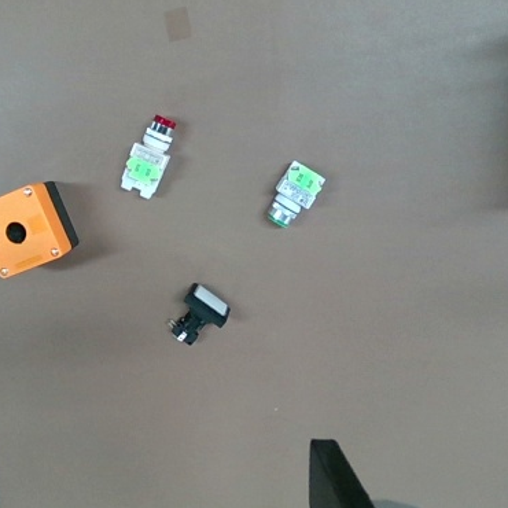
How far must you still advance to be level with the orange box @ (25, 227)? Tell me briefly.
Answer: 36.5 centimetres or so.
Check the wrist cam and decide if the hand goes up or down to aim at the orange box. Tell me briefly.
Answer: I'd say up.
In the left-right direction, how far is the orange box from the fingers? Tell me briefly.
Answer: Just about 15.2 centimetres to the left.
